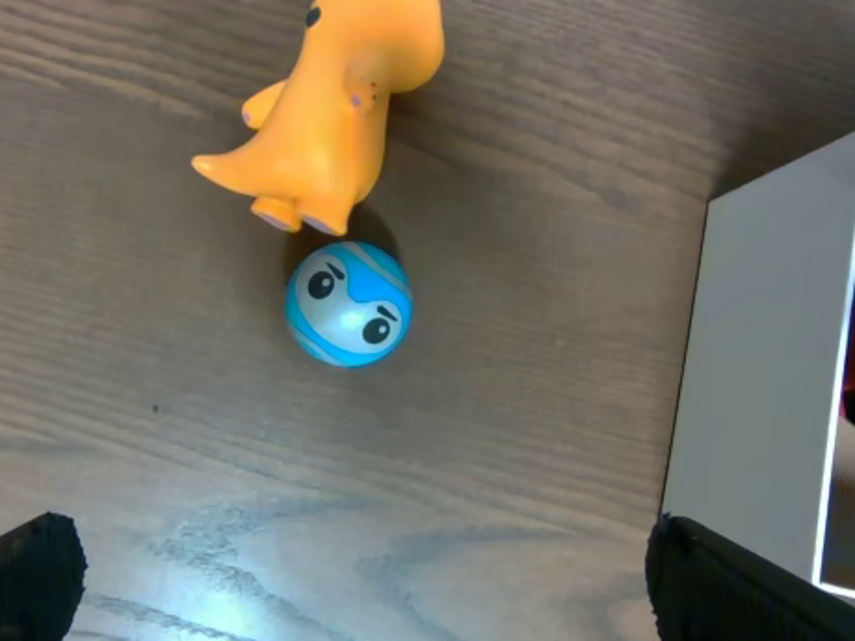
The orange dinosaur toy sits 20 cm from the gripper's fingertips.
Distance from the claw tips to the blue face ball is estimated at 17 cm.
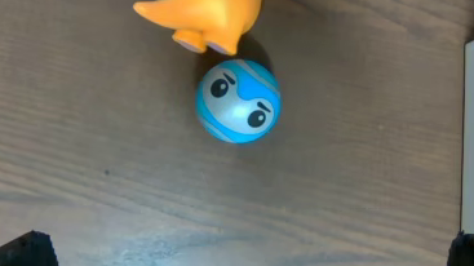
The orange dinosaur toy sits 21 cm from the gripper's fingertips.
Distance from the claw tips to the blue face ball is estimated at 18 cm.
